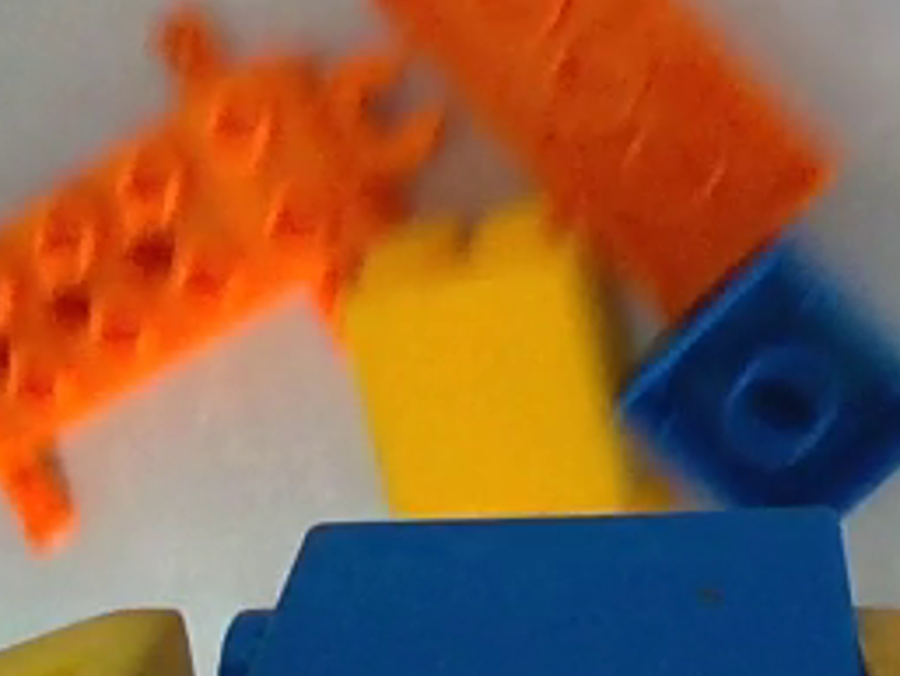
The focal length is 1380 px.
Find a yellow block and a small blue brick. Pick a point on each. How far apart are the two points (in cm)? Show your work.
Yellow block: at (481, 341), depth ≈ 17.8 cm
Small blue brick: at (775, 397), depth ≈ 18.3 cm
Difference across the image ≈ 4.0 cm
Depth difference = 18.3 − 17.8 = 0.5 cm
Total distance = √(difference across the image² + depth difference²) = √(4.0² + 0.5²) = 4.0 cm
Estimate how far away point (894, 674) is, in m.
0.08
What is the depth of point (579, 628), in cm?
8.8
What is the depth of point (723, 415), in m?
0.18
